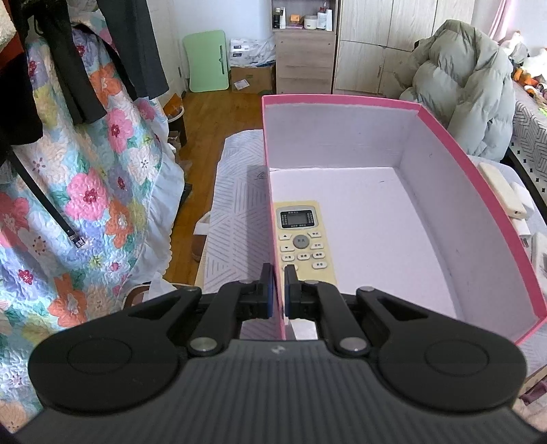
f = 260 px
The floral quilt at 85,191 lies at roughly 553 mm from the camera.
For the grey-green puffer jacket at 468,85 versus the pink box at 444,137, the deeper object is the grey-green puffer jacket.
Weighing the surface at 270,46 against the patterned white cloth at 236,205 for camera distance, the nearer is the patterned white cloth at 236,205.
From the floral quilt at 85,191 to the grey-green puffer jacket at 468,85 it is 1271 mm.
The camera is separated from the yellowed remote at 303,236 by 253 mm.
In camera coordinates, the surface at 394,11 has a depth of 1238 mm.
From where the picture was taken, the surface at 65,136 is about 446 mm away.
